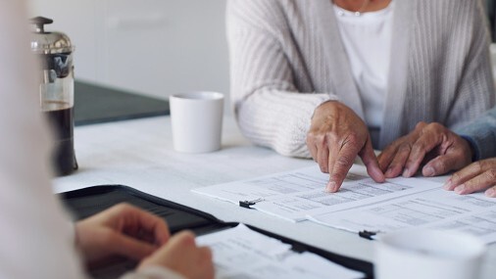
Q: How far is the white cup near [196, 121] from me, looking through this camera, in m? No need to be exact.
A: It's about 1.9 m away.
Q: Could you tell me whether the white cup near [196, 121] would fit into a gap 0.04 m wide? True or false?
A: false
